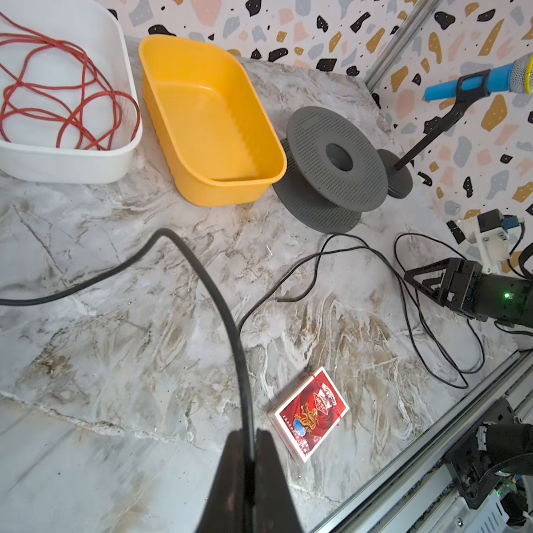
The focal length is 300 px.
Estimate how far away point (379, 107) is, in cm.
82.8
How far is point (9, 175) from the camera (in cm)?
33.0
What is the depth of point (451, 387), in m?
0.49
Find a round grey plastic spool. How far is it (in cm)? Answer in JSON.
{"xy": [335, 156], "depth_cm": 50.1}
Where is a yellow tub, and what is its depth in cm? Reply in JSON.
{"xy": [222, 150], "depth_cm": 47.1}
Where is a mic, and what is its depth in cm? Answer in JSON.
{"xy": [527, 74], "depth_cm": 43.0}
